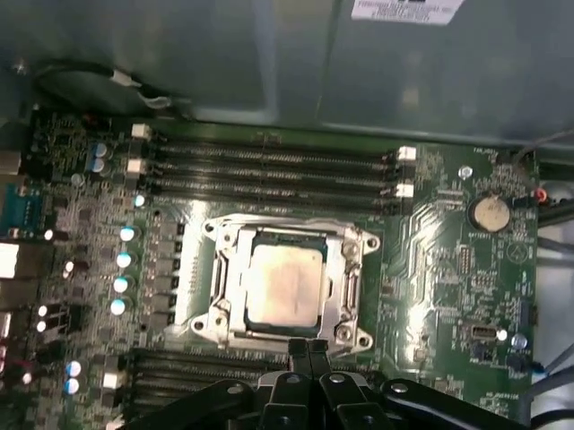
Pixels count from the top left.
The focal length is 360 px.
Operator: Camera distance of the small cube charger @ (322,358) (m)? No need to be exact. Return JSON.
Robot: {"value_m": null}
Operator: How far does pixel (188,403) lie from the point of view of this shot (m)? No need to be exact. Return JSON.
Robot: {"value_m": 0.10}
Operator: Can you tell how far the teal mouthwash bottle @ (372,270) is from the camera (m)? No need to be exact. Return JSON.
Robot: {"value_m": null}
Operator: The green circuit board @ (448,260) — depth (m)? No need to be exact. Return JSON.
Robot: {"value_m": 0.20}
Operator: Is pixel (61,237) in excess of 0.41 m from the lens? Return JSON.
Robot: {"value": false}
